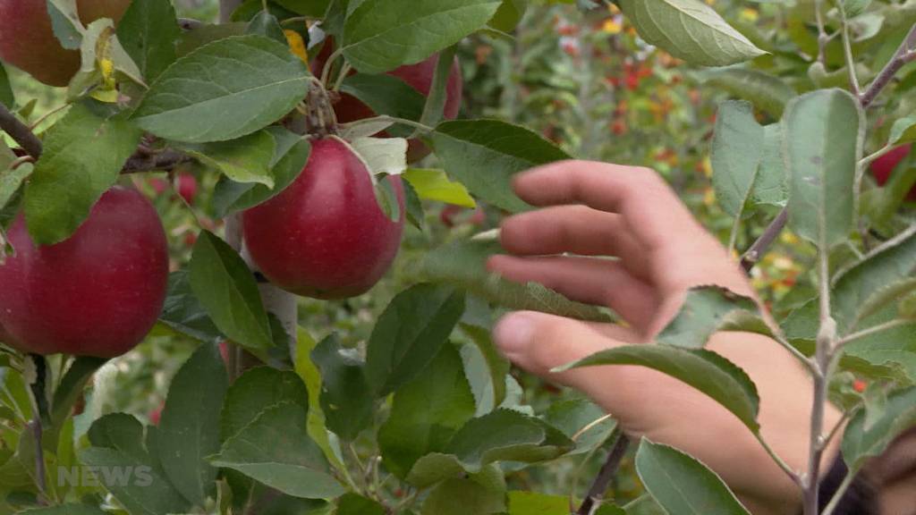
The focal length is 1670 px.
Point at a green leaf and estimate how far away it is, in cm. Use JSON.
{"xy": [691, 374], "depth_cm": 66.5}
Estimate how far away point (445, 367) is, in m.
0.932
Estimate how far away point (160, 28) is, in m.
0.841
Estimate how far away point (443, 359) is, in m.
0.932
